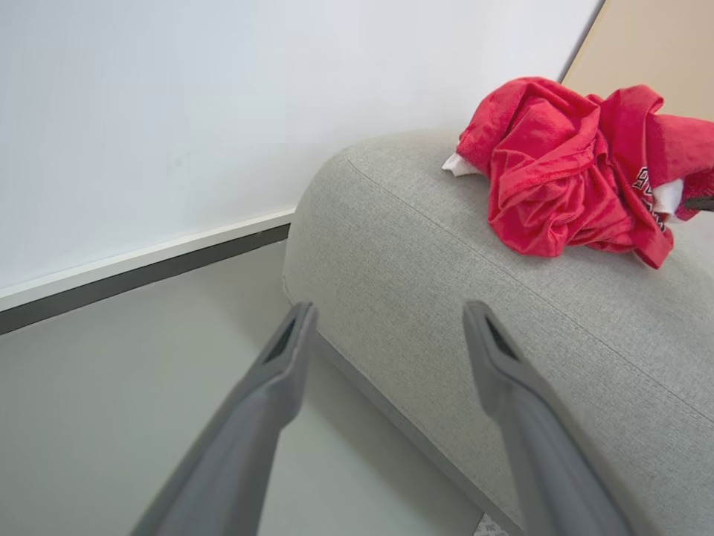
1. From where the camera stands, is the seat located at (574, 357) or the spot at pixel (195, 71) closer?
The seat located at (574, 357).
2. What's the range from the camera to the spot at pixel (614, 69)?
45 inches.
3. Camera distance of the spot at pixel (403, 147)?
17 inches.
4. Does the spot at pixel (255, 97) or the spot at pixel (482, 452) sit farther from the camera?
The spot at pixel (255, 97).
